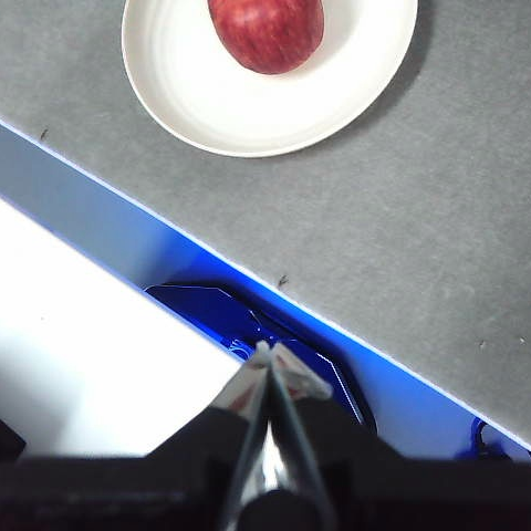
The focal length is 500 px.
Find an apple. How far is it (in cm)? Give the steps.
Position in the image: (270, 35)
Endpoints: (219, 37), (322, 37)
Size in the image = 322 − 219 = 103 px
Real size ≈ 6.6 cm
Depth = focal length × real size / size in the image = 500 × 6.6 / 103 = 32.0 cm
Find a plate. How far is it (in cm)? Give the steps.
Position in the image: (226, 110)
Endpoints: (128, 78), (391, 78)
Size in the image = 391 − 128 = 263 px
Real size ≈ 18.5 cm
Depth = focal length × real size / size in the image = 500 × 18.5 / 263 = 35.2 cm
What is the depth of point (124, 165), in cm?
37.0
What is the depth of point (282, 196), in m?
0.342
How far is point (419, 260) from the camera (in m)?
0.316
